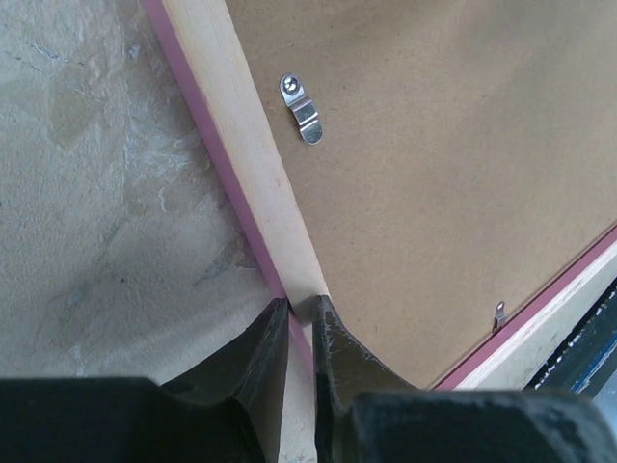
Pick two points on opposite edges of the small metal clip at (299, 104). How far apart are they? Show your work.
Actual span ≈ 2.5 cm
Endpoints: (285, 75), (318, 141)
Span in pixels = sqrt((318 - 285)^2 + (141 - 75)^2) = 74 px
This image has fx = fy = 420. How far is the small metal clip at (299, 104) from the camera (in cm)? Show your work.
Depth = focal length * actual span / span in pixels = 420 * 2.5 / 74 = 14.2 cm
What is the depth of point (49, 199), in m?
0.112
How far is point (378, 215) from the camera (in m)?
0.175
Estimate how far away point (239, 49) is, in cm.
11.5
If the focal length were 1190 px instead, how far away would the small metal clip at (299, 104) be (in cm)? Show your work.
Depth = focal length * actual span / span in pixels = 1190 * 2.5 / 74 = 40.2 cm
